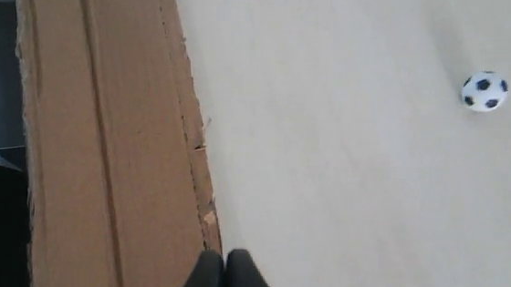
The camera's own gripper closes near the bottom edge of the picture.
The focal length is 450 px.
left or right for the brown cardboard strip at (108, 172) Left.
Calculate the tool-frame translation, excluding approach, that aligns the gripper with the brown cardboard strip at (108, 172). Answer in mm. 81 mm left, 43 mm down.
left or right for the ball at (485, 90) Right.
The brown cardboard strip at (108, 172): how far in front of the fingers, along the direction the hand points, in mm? 189 mm.
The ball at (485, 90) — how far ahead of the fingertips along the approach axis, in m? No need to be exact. 0.32 m.
